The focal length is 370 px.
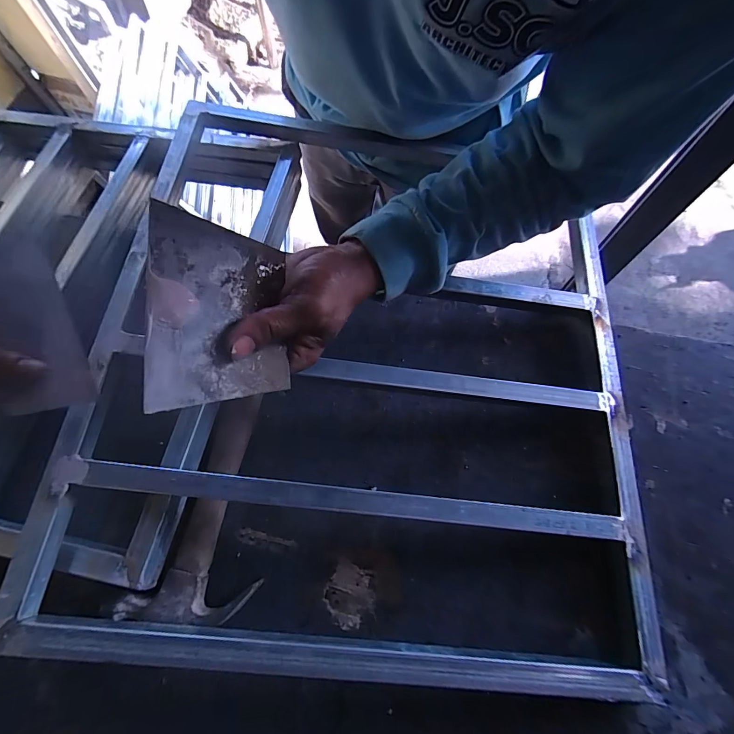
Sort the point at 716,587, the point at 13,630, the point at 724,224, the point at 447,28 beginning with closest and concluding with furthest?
the point at 447,28 < the point at 13,630 < the point at 716,587 < the point at 724,224

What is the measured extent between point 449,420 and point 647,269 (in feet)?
4.665

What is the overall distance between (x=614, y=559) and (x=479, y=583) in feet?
0.380

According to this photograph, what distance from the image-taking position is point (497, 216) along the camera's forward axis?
307mm

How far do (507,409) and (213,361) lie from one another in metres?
0.292

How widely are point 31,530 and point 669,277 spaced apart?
176.1cm

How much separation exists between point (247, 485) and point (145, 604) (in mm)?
141

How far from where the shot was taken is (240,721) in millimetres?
302

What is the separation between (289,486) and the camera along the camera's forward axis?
30.2cm

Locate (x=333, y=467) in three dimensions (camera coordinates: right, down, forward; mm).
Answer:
(-35, 104, 380)

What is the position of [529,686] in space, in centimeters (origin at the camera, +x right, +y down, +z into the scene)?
(12.2, 24.0, 28.1)

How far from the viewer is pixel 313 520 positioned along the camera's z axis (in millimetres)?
358

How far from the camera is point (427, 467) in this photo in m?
0.374

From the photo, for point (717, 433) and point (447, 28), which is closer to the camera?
point (447, 28)

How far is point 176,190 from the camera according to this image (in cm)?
40.1

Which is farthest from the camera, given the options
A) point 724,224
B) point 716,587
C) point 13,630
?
point 724,224

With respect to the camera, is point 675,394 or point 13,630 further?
point 675,394

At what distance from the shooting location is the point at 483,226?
0.306 metres

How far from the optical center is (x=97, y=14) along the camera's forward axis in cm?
135.7

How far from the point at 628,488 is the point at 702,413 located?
138mm

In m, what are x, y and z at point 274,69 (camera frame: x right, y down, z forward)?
(-0.443, -1.423, 1.735)

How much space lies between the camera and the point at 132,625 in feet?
0.887

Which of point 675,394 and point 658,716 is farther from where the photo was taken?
point 675,394
